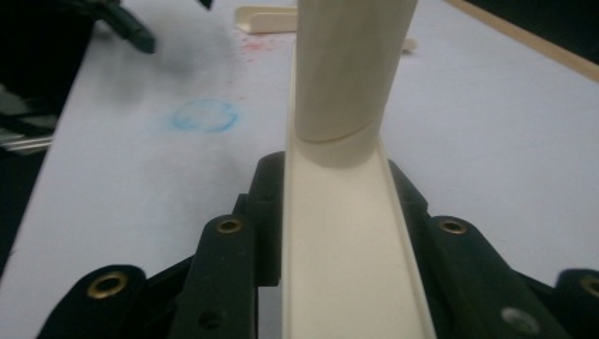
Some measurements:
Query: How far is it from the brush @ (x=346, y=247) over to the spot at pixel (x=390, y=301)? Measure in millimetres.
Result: The spot at pixel (x=390, y=301) lies at a distance from the brush @ (x=346, y=247) of about 15 mm.
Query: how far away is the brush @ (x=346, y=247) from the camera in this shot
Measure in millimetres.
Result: From the viewpoint of this photo, the brush @ (x=346, y=247) is 72 mm away.
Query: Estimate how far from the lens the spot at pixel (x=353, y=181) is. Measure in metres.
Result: In this image, the depth of the spot at pixel (x=353, y=181) is roughly 0.086 m.
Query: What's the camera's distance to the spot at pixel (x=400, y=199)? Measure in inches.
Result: Looking through the camera, the spot at pixel (x=400, y=199) is about 3.3 in away.
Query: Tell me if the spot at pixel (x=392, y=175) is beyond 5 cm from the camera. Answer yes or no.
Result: yes
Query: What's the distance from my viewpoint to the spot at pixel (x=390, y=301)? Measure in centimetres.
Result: Seen from the camera, the spot at pixel (x=390, y=301) lies at a depth of 6.3 cm.
